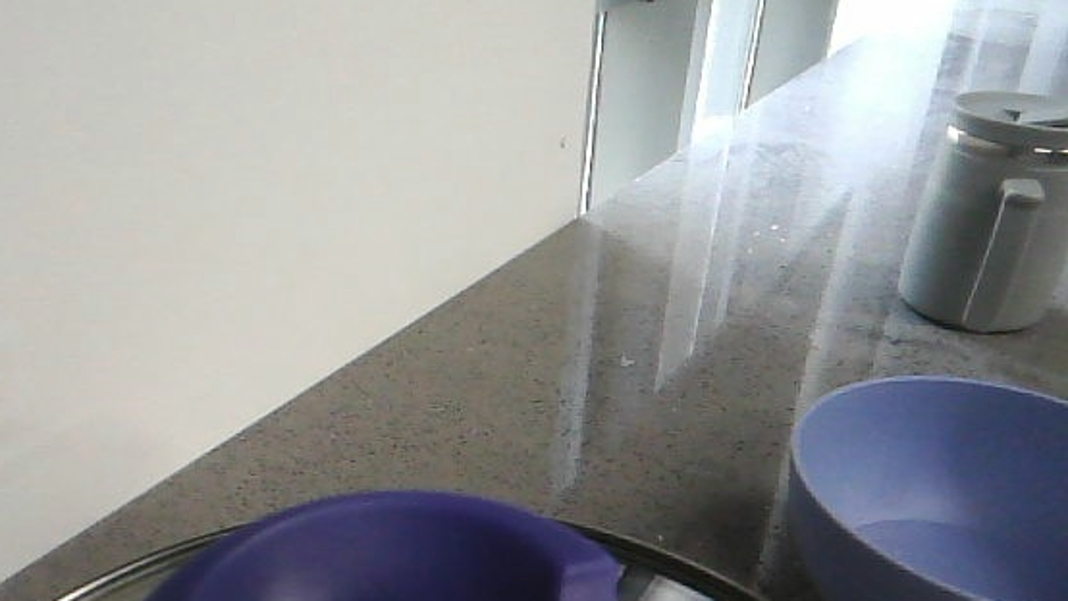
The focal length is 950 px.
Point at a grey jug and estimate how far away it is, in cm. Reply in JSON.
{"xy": [987, 210], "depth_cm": 54.2}
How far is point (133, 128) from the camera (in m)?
0.37
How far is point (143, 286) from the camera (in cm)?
39.4
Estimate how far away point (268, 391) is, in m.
0.49
